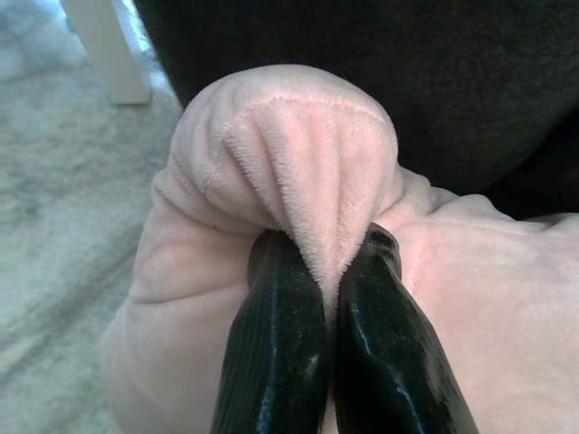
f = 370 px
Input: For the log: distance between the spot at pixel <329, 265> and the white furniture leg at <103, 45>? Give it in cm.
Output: 44.6
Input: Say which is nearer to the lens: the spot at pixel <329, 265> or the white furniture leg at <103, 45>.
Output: spot at pixel <329, 265>
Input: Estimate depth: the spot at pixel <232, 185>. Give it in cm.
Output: 7.7
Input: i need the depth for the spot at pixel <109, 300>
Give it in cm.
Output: 38.5
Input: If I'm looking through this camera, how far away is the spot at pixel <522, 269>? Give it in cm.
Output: 11.7
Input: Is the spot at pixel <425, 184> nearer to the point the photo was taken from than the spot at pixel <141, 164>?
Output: Yes
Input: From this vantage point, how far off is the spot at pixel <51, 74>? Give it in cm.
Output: 49.8
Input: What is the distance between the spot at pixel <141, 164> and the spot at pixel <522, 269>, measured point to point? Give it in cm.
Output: 41.9
